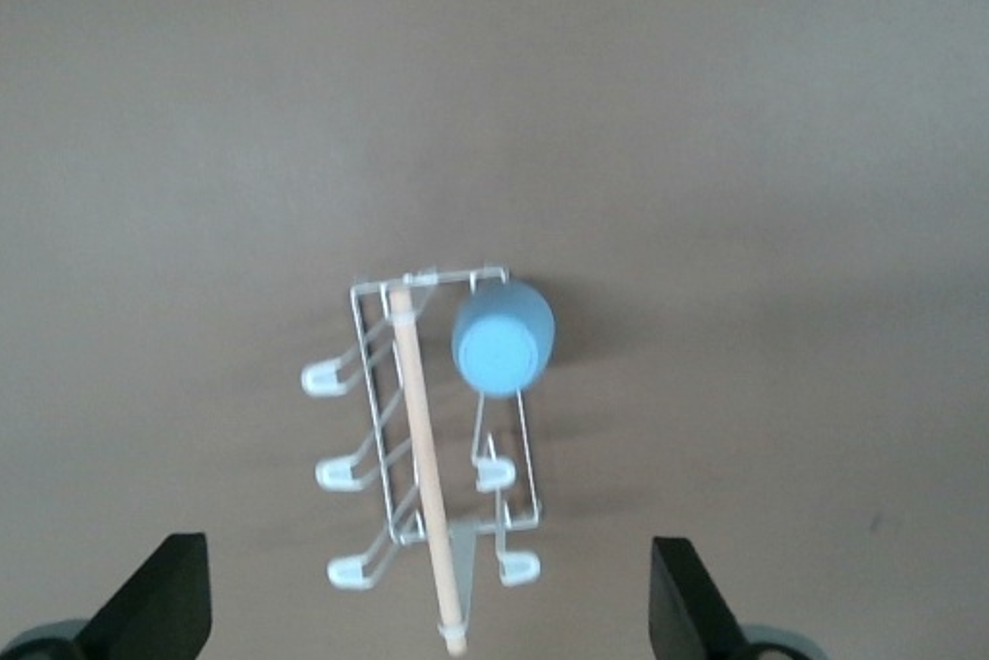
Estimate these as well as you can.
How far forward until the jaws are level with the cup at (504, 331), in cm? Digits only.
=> 32.5
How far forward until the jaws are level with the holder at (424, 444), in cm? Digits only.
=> 31.6
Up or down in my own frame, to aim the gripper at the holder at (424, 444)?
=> down
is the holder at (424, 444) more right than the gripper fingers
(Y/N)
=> N
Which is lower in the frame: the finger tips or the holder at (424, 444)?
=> the finger tips
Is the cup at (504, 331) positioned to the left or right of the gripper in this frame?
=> right
